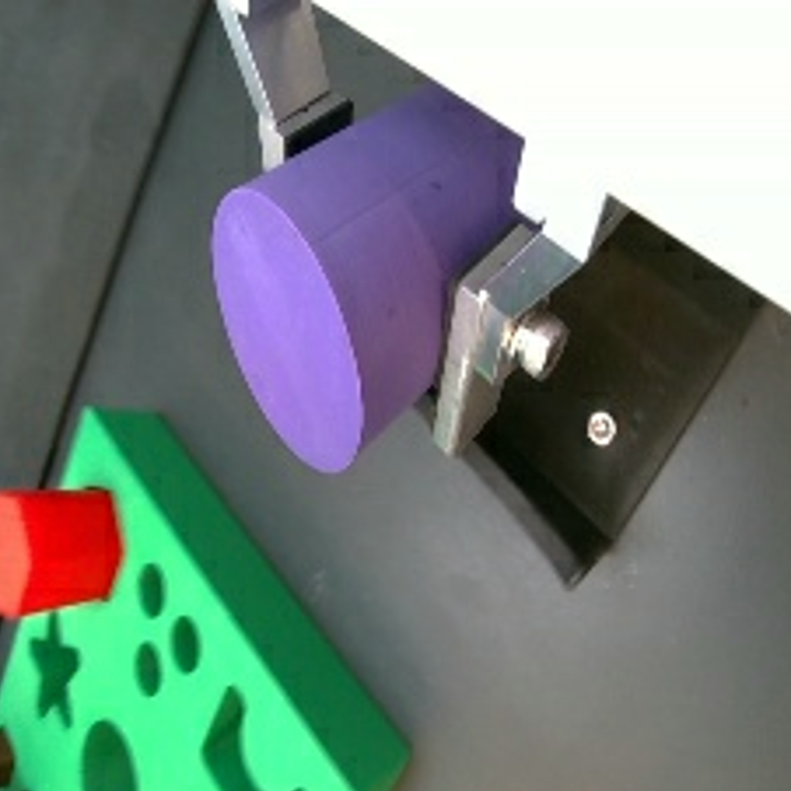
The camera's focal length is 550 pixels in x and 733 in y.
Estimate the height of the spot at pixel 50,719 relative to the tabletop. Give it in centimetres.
Its height is 4.9 centimeters.

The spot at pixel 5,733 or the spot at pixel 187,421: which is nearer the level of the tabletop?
It's the spot at pixel 187,421.

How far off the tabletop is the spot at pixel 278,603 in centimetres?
It's 1.6 centimeters up.

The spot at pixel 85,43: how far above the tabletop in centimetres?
It's 4.7 centimeters up.

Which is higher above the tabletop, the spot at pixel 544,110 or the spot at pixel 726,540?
The spot at pixel 544,110 is higher.

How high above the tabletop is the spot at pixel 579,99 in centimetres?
It's 17.1 centimeters up.

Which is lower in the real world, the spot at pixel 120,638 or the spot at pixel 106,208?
It's the spot at pixel 106,208.

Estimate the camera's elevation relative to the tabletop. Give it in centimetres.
The camera is at 24.3 centimeters.

